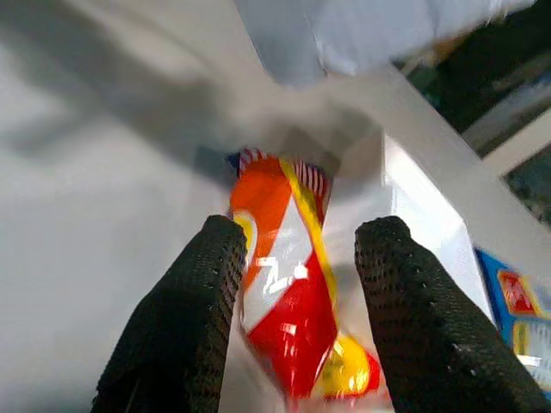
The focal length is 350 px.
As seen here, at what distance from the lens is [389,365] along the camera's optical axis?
7.5cm

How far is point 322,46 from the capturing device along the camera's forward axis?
95 mm

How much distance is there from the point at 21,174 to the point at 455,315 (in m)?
0.140

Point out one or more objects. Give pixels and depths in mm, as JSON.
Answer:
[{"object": "wrapper", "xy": [288, 297], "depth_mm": 130}]

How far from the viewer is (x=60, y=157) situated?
137mm

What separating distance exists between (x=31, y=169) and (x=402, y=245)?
5.09 inches

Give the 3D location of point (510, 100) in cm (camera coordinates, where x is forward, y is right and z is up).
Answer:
(109.5, 74.4, 32.3)

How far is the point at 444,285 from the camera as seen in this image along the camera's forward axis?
6.8 cm

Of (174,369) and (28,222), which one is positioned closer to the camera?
(174,369)

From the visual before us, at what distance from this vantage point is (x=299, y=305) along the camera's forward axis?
12.9 cm

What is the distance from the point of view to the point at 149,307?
65 millimetres

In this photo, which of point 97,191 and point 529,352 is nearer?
point 97,191

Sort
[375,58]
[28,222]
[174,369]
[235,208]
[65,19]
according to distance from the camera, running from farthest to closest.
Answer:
[65,19] > [235,208] > [28,222] > [375,58] > [174,369]

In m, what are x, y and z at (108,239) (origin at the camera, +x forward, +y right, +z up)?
(0.126, -0.061, -0.014)

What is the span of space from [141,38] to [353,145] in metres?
0.175

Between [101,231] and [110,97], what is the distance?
0.258ft

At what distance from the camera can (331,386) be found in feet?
0.423

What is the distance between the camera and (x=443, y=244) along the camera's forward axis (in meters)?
0.211
